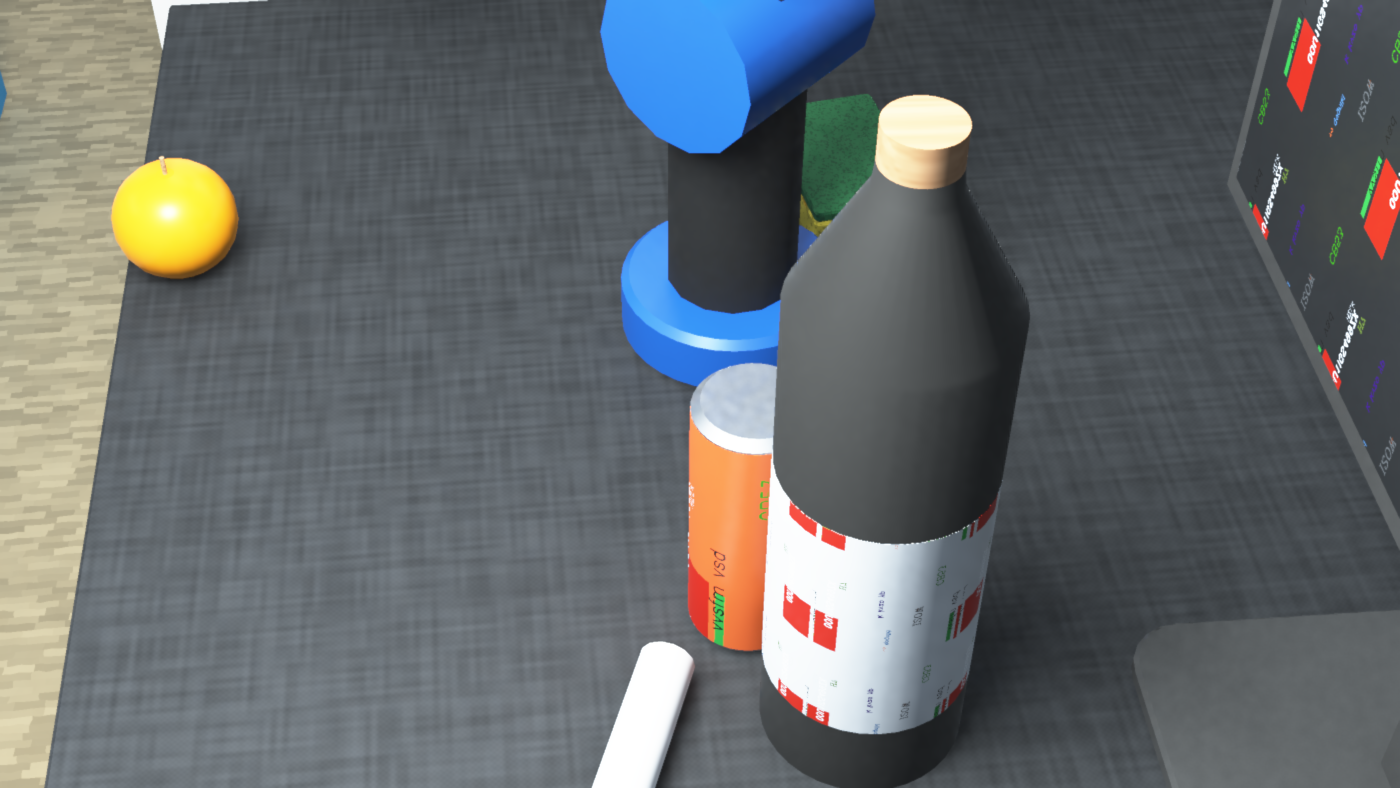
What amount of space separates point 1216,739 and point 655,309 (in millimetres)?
347

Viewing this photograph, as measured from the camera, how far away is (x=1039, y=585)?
882mm

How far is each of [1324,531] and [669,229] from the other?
35.1 cm

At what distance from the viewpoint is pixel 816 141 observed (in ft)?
3.487

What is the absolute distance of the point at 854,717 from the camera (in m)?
0.765

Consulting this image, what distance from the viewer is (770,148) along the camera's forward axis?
0.899m

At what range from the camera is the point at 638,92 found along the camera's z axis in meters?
0.885

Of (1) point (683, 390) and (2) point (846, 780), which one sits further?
(1) point (683, 390)

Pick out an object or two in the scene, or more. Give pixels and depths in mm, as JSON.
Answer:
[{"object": "bottle", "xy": [887, 461], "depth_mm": 663}]

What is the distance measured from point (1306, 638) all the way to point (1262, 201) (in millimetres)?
200

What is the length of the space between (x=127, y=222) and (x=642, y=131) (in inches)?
12.14

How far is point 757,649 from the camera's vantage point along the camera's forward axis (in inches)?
33.33

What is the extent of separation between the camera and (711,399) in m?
0.777

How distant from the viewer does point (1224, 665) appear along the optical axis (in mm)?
837

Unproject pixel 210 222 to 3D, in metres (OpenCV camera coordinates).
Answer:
(-0.258, -0.091, 1.002)

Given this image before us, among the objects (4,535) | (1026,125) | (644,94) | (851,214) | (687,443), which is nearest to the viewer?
(851,214)

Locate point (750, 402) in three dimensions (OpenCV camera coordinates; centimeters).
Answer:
(2.1, 0.3, 77.6)

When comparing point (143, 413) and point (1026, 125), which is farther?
point (1026, 125)
